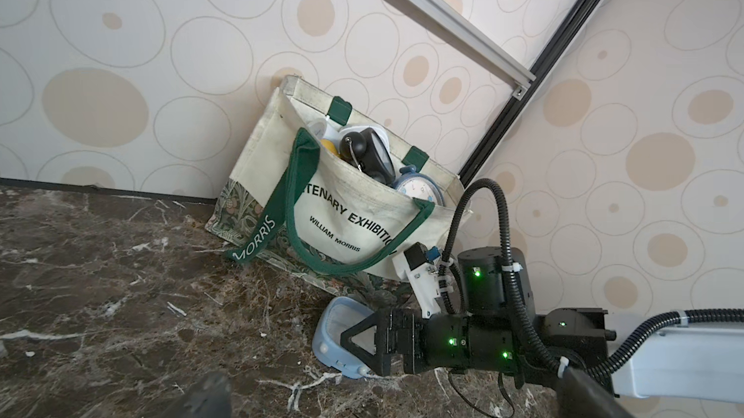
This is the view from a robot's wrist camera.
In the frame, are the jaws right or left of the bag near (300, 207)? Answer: right
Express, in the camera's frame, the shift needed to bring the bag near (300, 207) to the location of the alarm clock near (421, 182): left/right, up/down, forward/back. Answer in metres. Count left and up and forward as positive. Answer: [-0.170, 0.035, 0.079]
